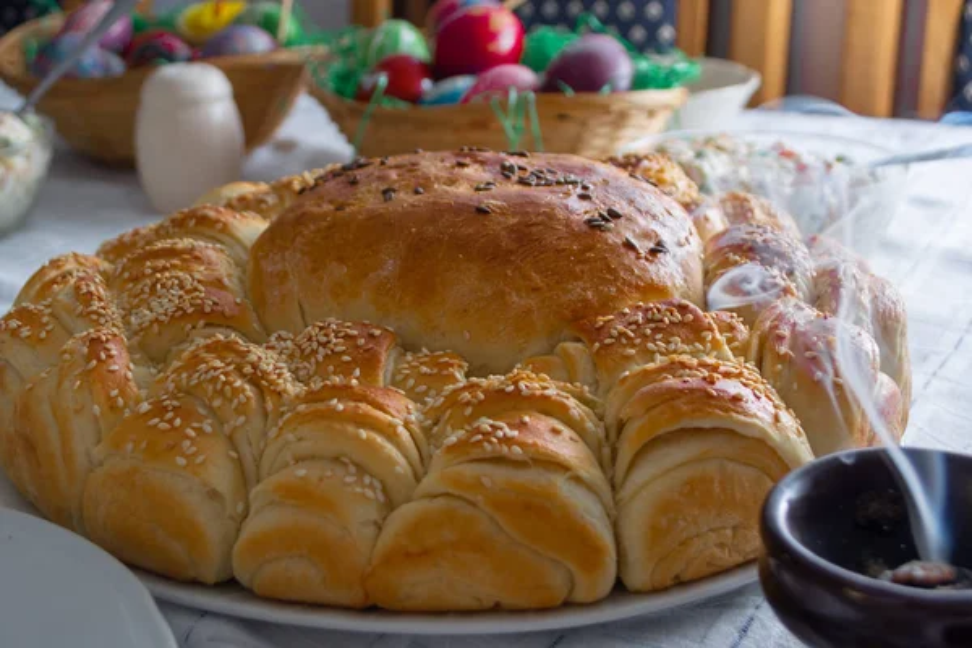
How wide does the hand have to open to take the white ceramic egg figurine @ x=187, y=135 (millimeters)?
66mm
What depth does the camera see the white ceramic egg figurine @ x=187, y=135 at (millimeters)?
1015mm
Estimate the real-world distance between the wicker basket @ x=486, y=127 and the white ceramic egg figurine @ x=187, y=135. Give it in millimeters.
185mm
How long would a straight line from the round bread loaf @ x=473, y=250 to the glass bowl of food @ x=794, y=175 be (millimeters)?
252mm
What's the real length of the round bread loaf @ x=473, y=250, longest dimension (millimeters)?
193mm
